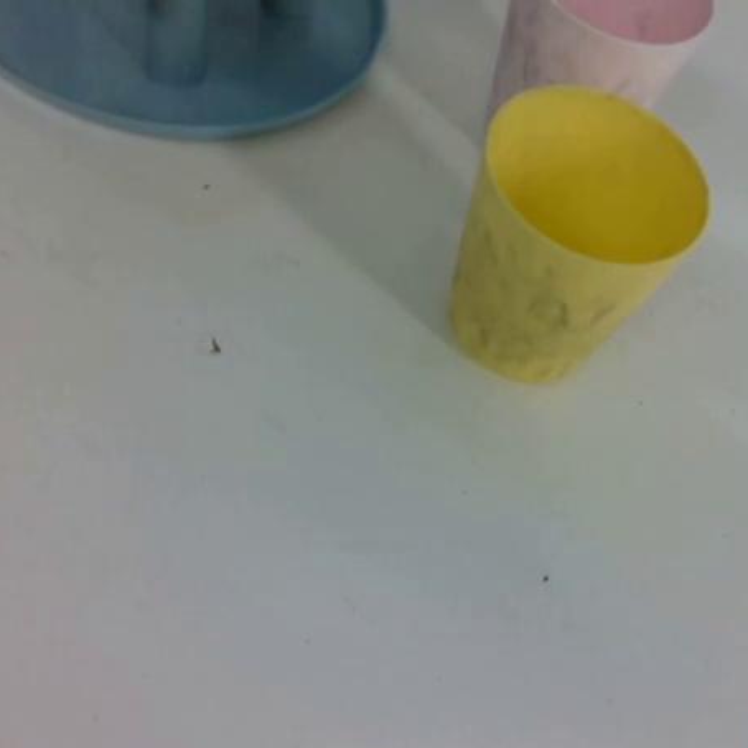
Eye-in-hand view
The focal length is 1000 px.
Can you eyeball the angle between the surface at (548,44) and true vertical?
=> 8 deg
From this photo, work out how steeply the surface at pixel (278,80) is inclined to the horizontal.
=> 1 deg
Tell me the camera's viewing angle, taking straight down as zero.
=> 35 deg
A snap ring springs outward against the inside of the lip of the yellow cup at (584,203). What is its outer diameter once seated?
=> 72 mm
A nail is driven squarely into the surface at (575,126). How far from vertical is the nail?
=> 77 deg
